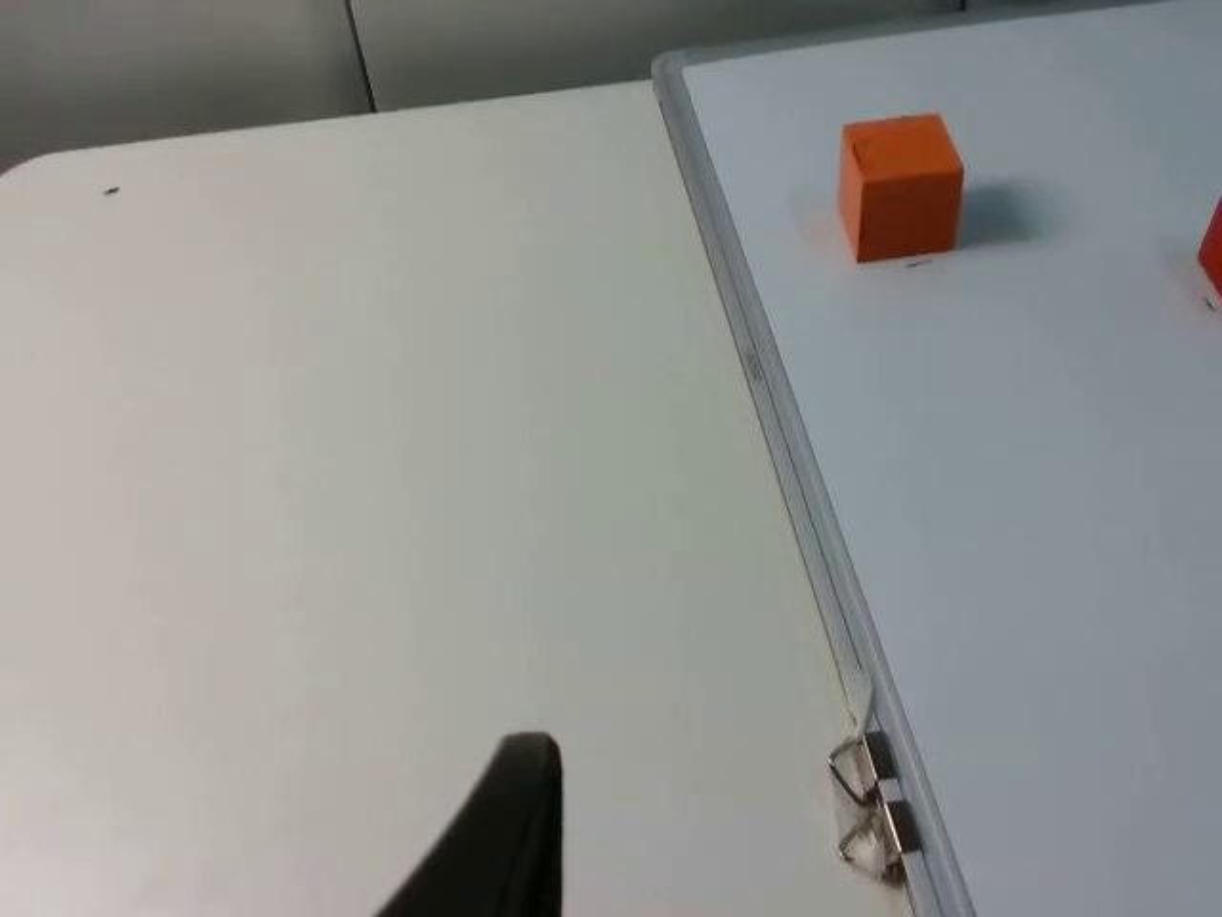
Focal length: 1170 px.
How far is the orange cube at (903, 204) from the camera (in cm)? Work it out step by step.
True size ~ 6.7 cm
Edges: (893, 120), (909, 254)
Size in the image = sqrt((909 - 893)**2 + (254 - 120)**2) = 135 px
Distance from the camera = focal length * true size / size in the image = 1170 * 6.7 / 135 = 58.1 cm
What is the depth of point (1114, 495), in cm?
49.3
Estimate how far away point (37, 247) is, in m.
0.679
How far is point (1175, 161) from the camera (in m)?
0.645
